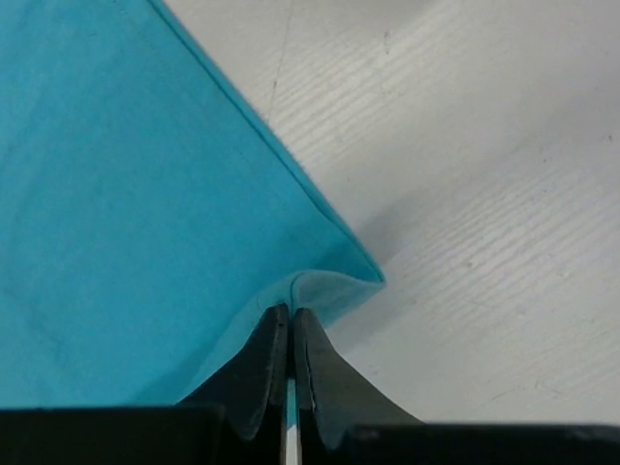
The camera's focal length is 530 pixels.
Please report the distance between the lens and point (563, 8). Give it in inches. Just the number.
8.2
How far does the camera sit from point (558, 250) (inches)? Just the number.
8.8
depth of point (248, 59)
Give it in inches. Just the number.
8.7
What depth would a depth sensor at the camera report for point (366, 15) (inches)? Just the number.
8.5
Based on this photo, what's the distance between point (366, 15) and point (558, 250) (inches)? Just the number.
5.0
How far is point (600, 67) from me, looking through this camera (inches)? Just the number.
8.3
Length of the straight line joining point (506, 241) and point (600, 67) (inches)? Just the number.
3.0
